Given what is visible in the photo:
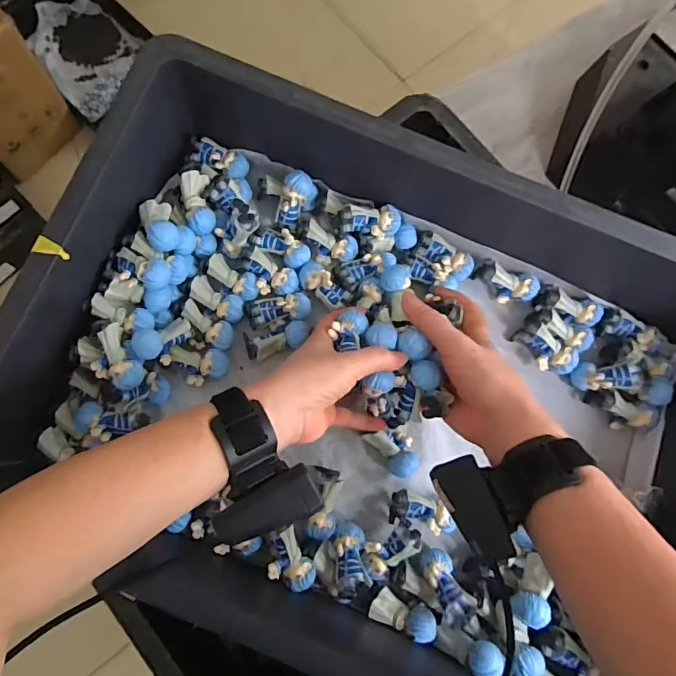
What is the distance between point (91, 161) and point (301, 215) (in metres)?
0.203

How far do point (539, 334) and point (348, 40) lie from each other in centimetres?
135.0

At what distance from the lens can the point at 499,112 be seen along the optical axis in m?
0.806

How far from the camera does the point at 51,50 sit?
132.2 cm

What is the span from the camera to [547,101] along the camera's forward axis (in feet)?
2.637

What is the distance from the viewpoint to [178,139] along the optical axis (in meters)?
0.448

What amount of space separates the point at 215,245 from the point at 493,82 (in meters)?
0.601

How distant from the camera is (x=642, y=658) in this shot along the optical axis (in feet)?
0.831

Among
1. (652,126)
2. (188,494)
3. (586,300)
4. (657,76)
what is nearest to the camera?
(188,494)

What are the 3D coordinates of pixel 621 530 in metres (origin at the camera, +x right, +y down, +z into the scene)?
(0.158, 0.110, 0.281)

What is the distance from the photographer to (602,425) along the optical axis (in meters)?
0.496

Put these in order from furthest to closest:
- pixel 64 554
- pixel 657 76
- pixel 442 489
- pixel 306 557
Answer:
pixel 657 76, pixel 306 557, pixel 442 489, pixel 64 554

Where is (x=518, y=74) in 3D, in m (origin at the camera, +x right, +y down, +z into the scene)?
(0.283, -0.420, 0.796)

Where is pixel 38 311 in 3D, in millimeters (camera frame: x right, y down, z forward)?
(-232, -20, 336)

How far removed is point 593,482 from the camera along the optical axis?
1.003 ft

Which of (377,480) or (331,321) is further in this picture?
(377,480)

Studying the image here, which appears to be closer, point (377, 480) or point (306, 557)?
point (306, 557)

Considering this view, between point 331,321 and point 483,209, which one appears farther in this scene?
point 483,209

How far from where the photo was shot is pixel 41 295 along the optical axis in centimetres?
33.3

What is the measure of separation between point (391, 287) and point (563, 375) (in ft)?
0.660

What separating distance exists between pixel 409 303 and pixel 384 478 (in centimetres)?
17.1

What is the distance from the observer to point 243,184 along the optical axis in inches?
18.11

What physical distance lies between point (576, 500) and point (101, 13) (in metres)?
1.782
